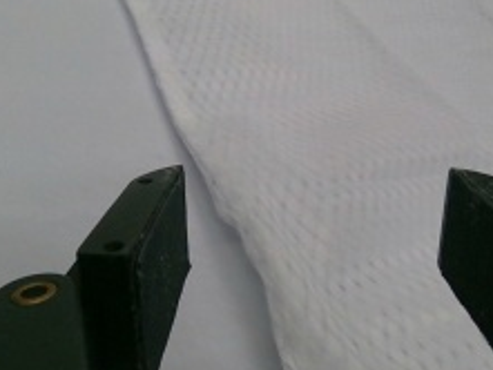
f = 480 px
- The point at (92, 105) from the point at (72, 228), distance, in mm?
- 61 millimeters
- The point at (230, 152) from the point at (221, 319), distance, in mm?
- 73 millimeters
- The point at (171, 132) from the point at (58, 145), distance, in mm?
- 44 millimeters
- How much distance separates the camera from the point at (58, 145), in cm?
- 18.2 centimeters
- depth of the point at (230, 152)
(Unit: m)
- 0.201 meters
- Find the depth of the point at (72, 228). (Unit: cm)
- 16.2 centimeters
